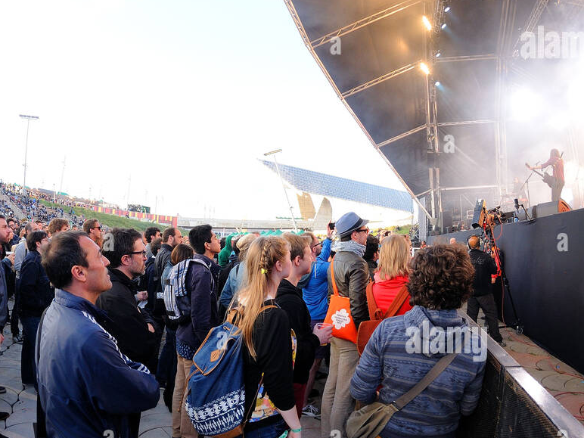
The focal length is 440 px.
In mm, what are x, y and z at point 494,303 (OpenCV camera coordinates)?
(3589, 1494, 8855)

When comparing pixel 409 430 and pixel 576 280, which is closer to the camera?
pixel 409 430

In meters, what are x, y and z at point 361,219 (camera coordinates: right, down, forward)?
(0.66, -0.01, 4.57)

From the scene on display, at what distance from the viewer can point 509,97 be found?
18.9 meters

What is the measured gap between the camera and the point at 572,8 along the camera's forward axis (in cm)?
1489

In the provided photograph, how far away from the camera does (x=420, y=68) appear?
18.8 metres

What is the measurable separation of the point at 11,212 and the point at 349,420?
45.9 m

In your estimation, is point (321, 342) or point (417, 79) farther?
point (417, 79)

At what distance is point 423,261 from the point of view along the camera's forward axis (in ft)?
8.63

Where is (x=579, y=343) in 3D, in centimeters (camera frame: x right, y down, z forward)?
(383, 165, 687)

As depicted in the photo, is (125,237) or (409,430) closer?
(409,430)

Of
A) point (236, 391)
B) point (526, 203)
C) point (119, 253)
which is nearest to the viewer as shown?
point (236, 391)

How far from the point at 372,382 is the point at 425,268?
27.0 inches

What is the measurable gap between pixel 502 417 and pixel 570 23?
16.9 metres

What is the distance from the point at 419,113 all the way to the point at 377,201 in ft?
173

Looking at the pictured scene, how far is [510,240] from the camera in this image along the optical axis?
1010 cm

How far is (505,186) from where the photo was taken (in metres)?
19.2

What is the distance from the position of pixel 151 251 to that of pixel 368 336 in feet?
17.8

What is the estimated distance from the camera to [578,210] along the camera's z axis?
6.53 meters

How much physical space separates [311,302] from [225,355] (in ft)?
9.81

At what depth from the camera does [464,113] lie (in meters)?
20.0

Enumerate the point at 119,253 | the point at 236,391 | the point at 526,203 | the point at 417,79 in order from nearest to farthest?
the point at 236,391 < the point at 119,253 < the point at 526,203 < the point at 417,79

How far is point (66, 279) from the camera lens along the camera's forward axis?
1.98 m
